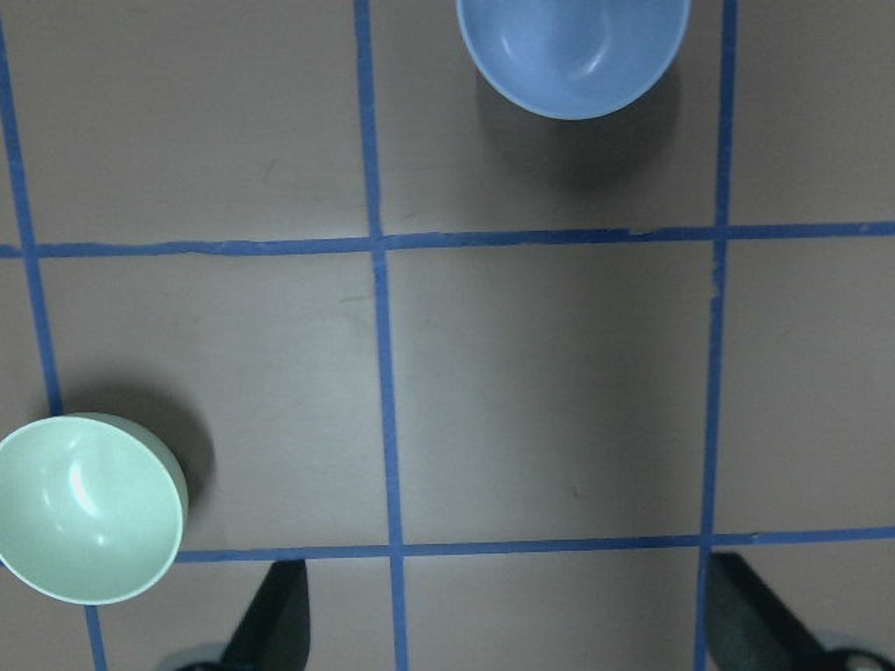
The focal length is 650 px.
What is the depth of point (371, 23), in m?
0.423
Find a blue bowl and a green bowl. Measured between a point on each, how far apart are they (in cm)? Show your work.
Blue bowl: pixel (569, 59), depth ≈ 42.2 cm
Green bowl: pixel (94, 503), depth ≈ 47.5 cm
Offset in the image plane ≈ 45.5 cm
Depth offset = 47.5 - 42.2 = 5.3 cm
Total distance = √(offset in the image plane² + depth offset²) = √(45.5² + 5.3²) = 45.8 cm
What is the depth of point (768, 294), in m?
0.469
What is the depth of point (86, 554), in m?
0.467
